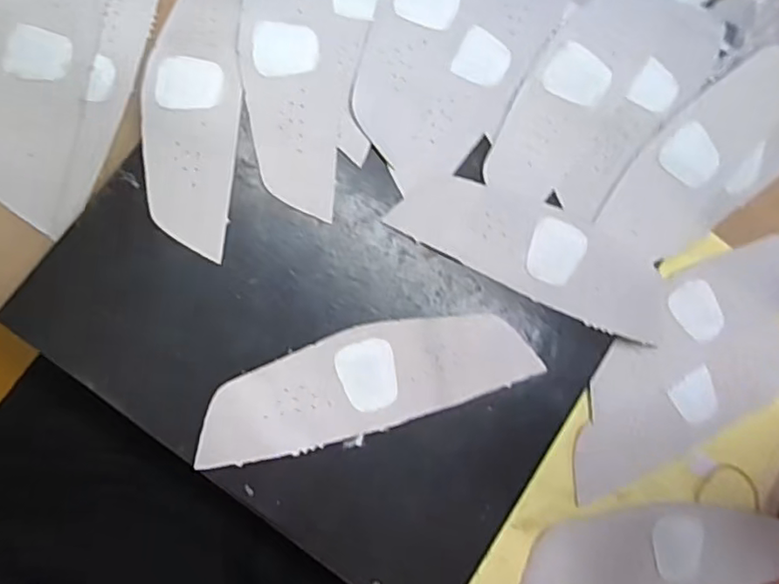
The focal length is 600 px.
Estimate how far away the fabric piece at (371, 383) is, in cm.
34.3
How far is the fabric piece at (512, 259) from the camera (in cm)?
36.4
